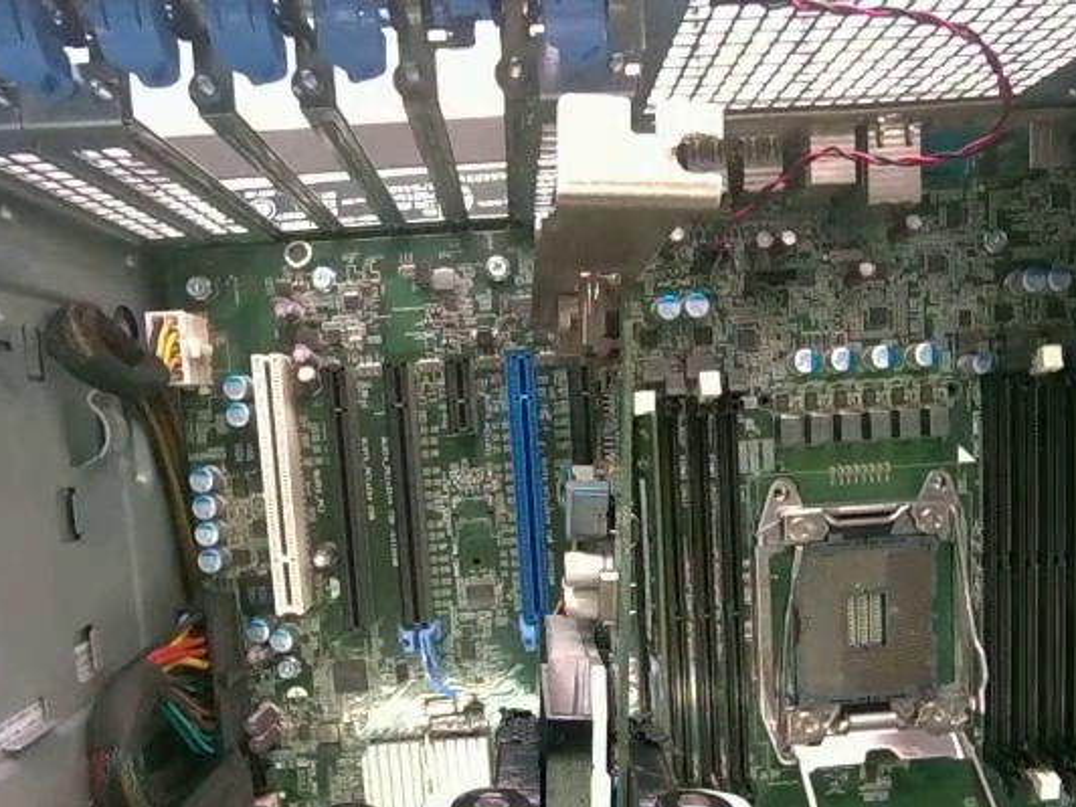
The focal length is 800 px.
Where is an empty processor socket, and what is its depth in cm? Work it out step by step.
Position in the image: (866, 609)
Edge pixels: (849, 503), (877, 731)
Span in pixels = √((877 − 849)² + (731 − 503)²) = 230 px
Physical span ≈ 8.2 cm
Depth = focal length × physical span / span in pixels = 800 × 8.2 / 230 = 28.5 cm
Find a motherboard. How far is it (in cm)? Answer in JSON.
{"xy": [443, 528], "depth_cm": 27.6}
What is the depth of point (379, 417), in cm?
27.1
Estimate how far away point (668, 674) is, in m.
0.281
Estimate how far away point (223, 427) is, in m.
0.269
